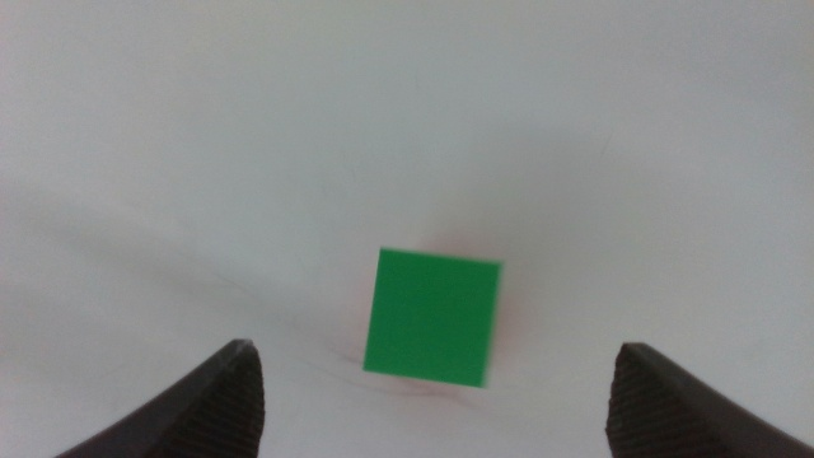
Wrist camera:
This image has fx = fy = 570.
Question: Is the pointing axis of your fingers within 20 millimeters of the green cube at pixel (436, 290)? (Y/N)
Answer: N

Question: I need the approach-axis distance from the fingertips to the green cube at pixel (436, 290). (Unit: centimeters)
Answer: 10.9

